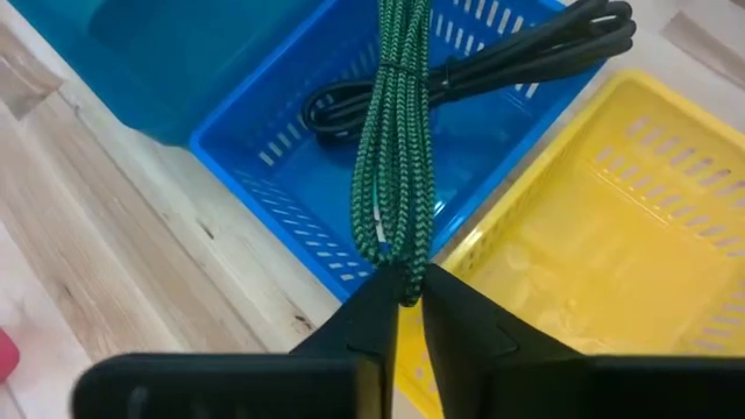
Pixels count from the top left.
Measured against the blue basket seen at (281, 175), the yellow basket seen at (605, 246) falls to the right in the image.
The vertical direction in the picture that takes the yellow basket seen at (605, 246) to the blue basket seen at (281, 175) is up.
